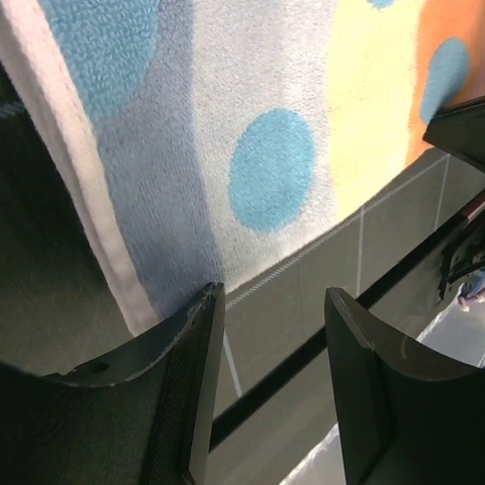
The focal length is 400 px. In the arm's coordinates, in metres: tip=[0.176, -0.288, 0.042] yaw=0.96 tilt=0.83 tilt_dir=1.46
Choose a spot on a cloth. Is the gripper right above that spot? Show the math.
Cloth: at (215, 131)
Going straight down, the gripper lands at: (235, 268)
Error right in the picture ≈ -0.007 m
Error up in the picture ≈ 0.057 m
Picture right, in the arm's axes = (cos(yaw), sin(yaw)) = (cos(0.96), sin(0.96)) = (0.574, 0.819)
Picture up, in the arm's axes = (-sin(yaw), cos(yaw)) = (-0.819, 0.574)
Move = error right · picture right + error up · picture up = -0.007 · (0.574, 0.819) + 0.057 · (-0.819, 0.574) = (-0.051, 0.027) m
Goal = tip + move = (0.176, -0.288) + (-0.051, 0.027) = (0.125, -0.261) m
Distance to move = √((-0.051)² + 0.027²) = 0.058 m
Lined up (within 0.02 m)? 0.058 ≥ 0.02, so no
